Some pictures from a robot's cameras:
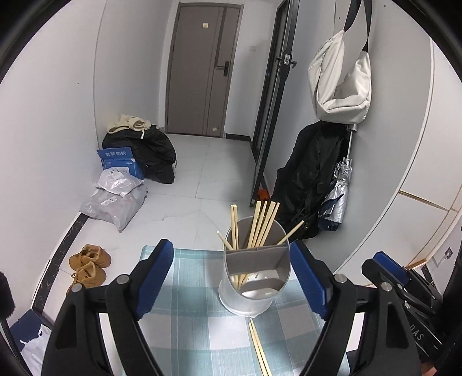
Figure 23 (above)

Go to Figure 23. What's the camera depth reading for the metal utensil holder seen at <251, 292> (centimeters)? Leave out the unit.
25.3
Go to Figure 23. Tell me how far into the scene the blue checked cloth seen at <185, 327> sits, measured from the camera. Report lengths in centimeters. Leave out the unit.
26.6
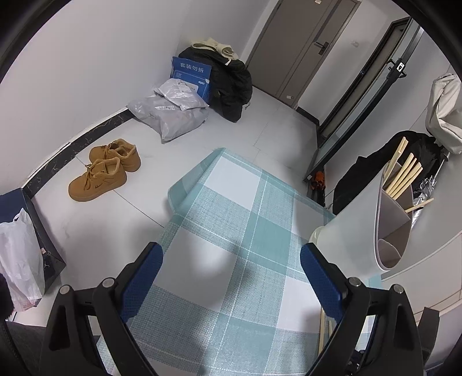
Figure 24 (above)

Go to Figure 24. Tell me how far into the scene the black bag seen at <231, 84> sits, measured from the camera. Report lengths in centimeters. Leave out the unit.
99.9
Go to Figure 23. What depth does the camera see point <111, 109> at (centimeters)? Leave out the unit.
103.0
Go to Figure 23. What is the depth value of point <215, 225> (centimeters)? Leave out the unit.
109.2
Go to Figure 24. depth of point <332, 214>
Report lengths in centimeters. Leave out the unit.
32.6
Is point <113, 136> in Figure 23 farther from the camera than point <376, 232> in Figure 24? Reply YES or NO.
YES
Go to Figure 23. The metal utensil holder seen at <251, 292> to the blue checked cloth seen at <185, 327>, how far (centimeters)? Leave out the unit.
15.5
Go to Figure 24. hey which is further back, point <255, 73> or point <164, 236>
point <255, 73>
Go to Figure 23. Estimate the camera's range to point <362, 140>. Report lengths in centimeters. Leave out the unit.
40.5
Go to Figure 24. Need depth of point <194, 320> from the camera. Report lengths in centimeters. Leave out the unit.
14.1
